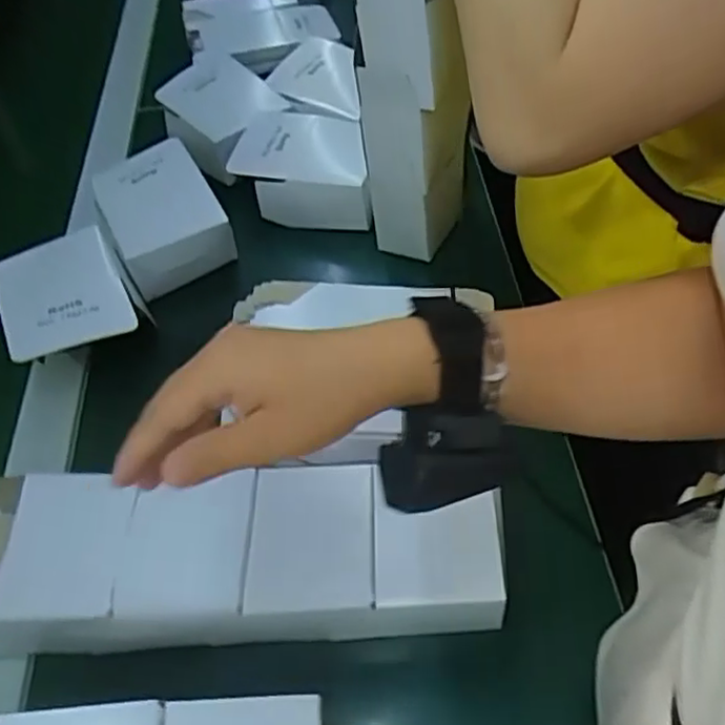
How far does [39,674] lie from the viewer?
19.40 inches

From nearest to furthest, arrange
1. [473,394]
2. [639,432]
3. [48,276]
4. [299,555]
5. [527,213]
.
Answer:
[473,394]
[639,432]
[299,555]
[527,213]
[48,276]

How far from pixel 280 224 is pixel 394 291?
0.200 m

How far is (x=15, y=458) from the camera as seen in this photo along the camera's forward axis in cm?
61.1

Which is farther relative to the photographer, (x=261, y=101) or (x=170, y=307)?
(x=261, y=101)

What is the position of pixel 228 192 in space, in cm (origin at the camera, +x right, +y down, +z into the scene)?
(-14.2, -18.1, 76.0)

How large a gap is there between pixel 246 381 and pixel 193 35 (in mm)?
805

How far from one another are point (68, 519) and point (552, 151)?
0.386 meters

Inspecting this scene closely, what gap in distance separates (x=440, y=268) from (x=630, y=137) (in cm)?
48.9

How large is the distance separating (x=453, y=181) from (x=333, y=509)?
0.331m

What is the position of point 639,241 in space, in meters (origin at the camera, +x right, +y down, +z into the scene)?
(0.196, -0.086, 0.491)

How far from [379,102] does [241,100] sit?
272 millimetres

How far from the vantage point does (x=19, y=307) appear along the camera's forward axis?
60.6cm

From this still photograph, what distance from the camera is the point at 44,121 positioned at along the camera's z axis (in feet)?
5.833

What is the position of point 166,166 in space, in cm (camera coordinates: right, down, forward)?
(-19.5, -19.6, 71.7)

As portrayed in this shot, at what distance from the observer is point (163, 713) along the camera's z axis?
37.2 cm

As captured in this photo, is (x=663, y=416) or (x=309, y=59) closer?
(x=663, y=416)

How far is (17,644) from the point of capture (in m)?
0.481

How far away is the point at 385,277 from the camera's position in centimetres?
76.4

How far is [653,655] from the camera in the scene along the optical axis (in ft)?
1.102

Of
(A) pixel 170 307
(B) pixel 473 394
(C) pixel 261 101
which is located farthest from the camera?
(C) pixel 261 101

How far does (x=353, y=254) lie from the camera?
74.5cm

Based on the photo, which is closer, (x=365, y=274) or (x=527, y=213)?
(x=527, y=213)
